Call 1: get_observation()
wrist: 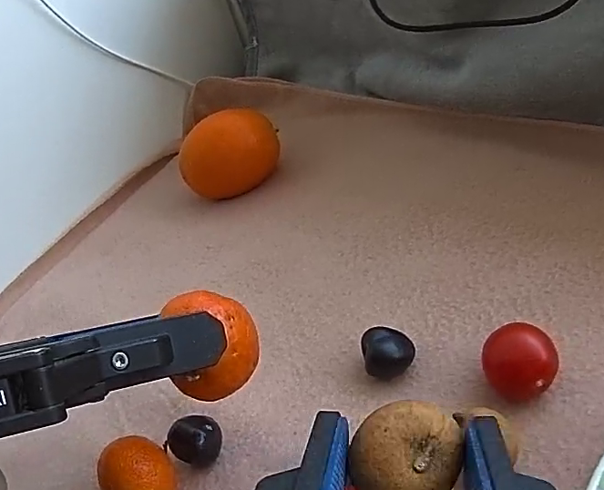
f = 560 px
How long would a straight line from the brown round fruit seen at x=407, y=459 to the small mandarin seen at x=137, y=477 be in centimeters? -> 15.5 centimeters.
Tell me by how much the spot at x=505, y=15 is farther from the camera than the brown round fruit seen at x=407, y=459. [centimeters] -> 21.2 centimeters.
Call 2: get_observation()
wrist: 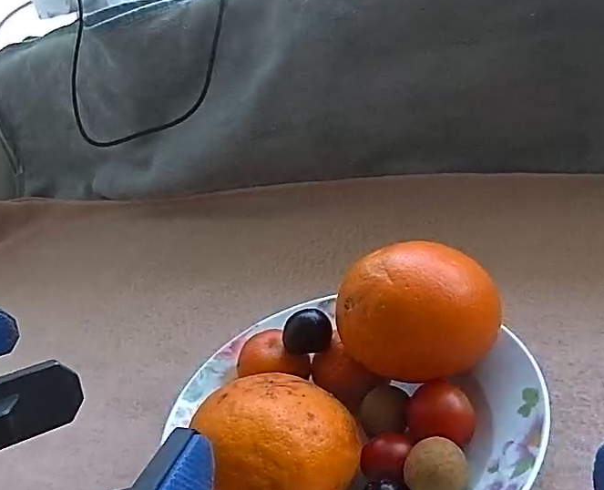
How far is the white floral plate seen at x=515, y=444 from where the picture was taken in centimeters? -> 20.9 centimeters.
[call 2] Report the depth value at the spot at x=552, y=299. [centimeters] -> 30.7 centimeters.
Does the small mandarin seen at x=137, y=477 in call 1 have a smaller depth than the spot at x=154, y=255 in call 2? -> Yes.
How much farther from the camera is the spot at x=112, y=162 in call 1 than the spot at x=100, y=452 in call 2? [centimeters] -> 17.3 centimeters.
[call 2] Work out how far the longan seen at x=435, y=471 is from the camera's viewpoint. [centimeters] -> 20.7 centimeters.
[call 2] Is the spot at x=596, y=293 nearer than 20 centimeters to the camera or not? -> No.
